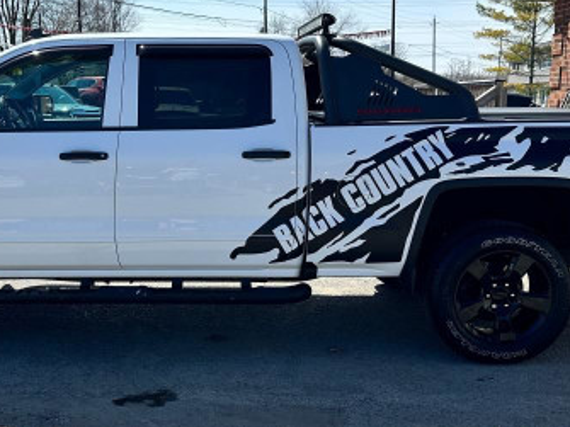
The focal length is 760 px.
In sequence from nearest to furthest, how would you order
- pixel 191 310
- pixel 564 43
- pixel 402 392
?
pixel 402 392
pixel 191 310
pixel 564 43

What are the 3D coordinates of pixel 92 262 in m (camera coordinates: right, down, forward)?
(-1.14, 0.29, 4.45)

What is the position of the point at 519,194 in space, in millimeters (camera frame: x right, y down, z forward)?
(1437, -119, 4920)

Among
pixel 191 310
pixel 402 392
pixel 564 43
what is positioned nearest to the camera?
pixel 402 392

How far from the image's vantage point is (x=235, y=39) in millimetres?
4565

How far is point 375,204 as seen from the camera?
4568 millimetres

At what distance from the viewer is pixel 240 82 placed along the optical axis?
454 centimetres

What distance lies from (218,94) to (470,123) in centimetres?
148

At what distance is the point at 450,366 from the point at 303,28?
2364mm

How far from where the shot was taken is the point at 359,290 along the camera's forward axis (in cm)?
659

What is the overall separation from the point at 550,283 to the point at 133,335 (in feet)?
8.66

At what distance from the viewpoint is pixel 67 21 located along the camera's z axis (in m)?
54.8

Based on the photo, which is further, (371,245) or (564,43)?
(564,43)

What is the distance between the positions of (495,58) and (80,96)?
57.6 metres

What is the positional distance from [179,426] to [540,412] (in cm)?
188

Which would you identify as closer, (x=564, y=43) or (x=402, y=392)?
(x=402, y=392)

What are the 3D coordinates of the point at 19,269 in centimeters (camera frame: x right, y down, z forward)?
(-159, 34, 443)

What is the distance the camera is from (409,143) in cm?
452

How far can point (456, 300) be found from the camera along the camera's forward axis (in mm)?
4733

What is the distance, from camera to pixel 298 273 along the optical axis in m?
4.66

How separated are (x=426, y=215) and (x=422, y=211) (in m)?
0.03

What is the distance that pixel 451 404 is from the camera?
167 inches
